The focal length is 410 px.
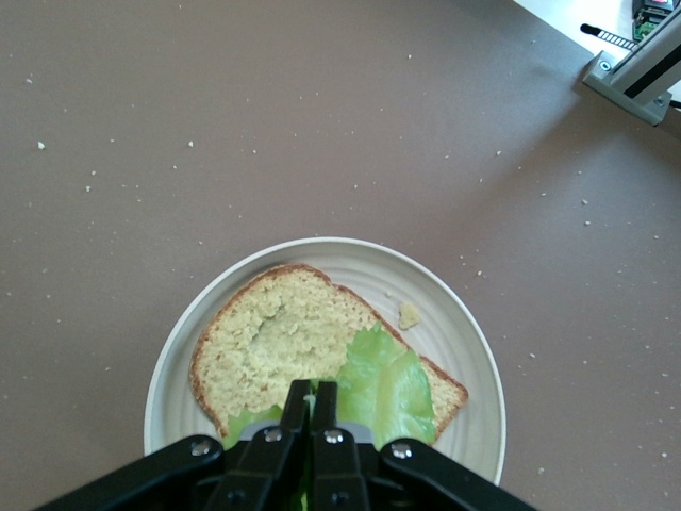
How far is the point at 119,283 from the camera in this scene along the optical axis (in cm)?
25.0

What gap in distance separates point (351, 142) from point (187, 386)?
20.7 cm

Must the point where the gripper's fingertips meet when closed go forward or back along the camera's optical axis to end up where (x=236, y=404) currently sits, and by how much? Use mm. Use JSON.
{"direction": "forward", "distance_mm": 54}

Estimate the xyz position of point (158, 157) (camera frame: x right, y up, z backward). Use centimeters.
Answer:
(-12.8, 6.9, -28.3)

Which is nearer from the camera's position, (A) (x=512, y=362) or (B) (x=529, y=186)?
(A) (x=512, y=362)

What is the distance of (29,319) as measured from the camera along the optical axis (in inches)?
9.22

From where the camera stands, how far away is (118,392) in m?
0.23

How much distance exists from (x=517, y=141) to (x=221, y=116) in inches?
9.57

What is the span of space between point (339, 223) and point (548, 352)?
0.17 meters

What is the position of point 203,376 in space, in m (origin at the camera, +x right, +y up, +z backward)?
(-0.074, -0.063, -0.219)

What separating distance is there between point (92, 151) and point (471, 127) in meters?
0.29

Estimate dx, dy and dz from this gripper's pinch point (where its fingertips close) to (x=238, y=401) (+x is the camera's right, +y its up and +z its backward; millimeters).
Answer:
(-45, -17, -55)

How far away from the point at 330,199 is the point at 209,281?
0.333 ft

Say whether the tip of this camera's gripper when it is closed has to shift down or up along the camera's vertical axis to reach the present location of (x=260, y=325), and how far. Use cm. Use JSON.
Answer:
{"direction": "up", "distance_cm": 2.1}

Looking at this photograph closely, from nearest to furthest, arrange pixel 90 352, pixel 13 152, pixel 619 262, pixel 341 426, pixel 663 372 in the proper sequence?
pixel 341 426 → pixel 90 352 → pixel 13 152 → pixel 663 372 → pixel 619 262

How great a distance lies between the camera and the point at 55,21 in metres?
0.30

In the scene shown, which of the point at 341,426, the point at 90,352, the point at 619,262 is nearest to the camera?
the point at 341,426

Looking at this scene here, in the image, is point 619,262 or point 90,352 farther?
point 619,262

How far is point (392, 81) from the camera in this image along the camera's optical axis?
1.133 ft

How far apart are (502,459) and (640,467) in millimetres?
111

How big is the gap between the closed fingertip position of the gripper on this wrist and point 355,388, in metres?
0.02

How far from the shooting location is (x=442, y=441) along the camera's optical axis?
247 millimetres

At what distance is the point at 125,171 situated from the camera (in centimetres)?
27.5

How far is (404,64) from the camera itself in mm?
354

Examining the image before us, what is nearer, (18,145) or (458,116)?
(18,145)

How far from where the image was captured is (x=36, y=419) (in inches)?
8.60

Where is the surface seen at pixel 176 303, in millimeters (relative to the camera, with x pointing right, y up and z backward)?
(-103, -29, -252)
